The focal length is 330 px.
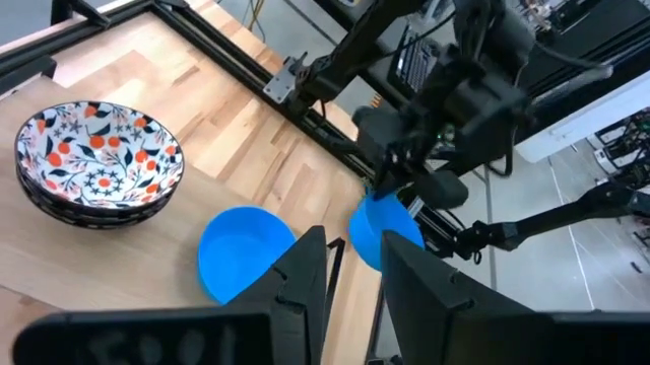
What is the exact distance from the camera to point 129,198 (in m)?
0.310

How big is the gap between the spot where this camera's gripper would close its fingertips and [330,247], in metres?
0.377

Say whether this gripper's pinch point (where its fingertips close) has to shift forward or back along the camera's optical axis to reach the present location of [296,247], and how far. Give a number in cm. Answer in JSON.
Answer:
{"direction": "back", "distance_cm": 2.2}

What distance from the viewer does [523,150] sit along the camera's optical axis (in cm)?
450.2

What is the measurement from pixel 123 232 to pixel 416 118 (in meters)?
0.348

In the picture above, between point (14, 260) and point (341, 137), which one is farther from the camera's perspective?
point (341, 137)

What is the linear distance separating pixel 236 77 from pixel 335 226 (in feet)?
1.341

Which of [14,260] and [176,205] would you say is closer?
[14,260]

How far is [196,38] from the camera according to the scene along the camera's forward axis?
71.7 cm

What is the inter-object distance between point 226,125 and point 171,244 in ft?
1.209

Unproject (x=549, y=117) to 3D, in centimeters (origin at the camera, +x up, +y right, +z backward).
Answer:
(13.0, 41.8, -61.3)

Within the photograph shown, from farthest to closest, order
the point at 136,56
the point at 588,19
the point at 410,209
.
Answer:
the point at 588,19, the point at 410,209, the point at 136,56

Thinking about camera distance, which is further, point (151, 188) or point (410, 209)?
point (410, 209)

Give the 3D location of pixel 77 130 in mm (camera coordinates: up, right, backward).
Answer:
(52, -231, -301)

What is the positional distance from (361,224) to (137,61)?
0.521 m

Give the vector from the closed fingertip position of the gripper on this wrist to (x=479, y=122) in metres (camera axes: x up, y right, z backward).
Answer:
(0.081, 0.137, -0.207)

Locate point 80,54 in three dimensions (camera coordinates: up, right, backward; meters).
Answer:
(0.224, -0.419, -0.551)

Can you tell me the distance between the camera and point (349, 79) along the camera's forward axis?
698 millimetres

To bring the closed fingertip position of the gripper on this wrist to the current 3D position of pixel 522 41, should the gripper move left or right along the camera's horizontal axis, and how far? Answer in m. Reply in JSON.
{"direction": "right", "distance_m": 0.197}

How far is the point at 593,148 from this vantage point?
5.361 m

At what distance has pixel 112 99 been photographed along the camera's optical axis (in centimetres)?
54.7

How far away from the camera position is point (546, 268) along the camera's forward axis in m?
3.195

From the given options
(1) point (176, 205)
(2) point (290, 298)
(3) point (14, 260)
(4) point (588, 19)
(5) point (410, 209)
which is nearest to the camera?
(2) point (290, 298)

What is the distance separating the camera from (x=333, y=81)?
27.61 inches

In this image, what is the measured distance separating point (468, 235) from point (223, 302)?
0.793 meters

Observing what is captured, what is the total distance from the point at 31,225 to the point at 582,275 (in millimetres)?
4693

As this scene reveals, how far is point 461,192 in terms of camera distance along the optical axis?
39.6 cm
